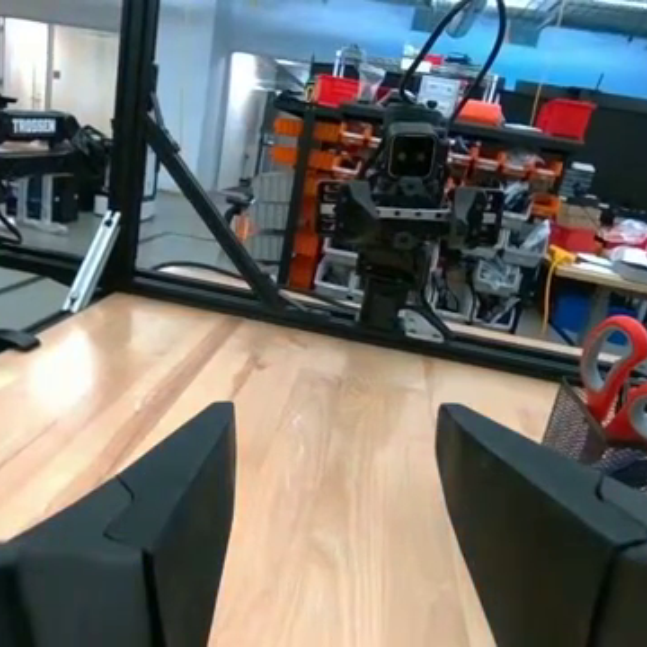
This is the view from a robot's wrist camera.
Determine, in the wrist camera frame, whether the TCP must shift up or down to point straight at the scissors. Tell me briefly.
=> Down in the wrist-cam view.
Work out how far left or right the scissors is from the claw. Report lengths in centimetres. Tell me briefly.
=> It comes to 19.8 cm to the right.
hmm, the organizer at (572, 437)... left of my hand or right? Tell me briefly.
=> Right!
